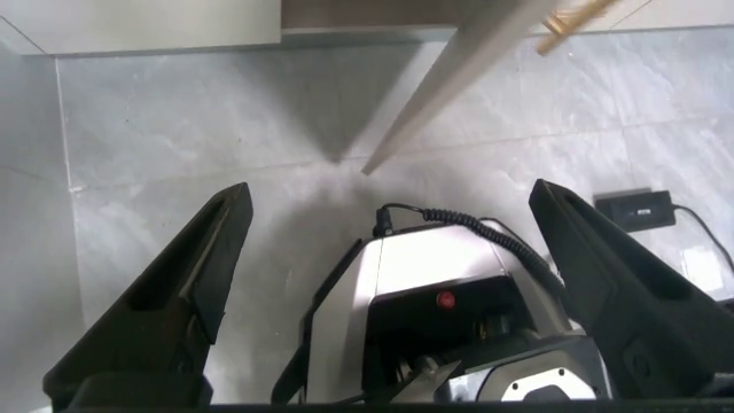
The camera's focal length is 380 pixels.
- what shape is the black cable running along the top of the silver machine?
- It's coiled like a spring for much of its length.
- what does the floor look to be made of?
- Grey stone-look tiles
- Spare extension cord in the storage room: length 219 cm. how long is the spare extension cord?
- The spare extension cord is 219 cm long.
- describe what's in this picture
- A wrist or gripper camera looks down past two black fingers at a grey tiled floor, with a silver and black machine at the bottom, a black power-brick-like box on a cable at right, and white furniture along the top.
- In this picture, how far from the camera is the grey floor at column 229, row 126 in m? Round it.
- The depth of the grey floor at column 229, row 126 is 0.81m.
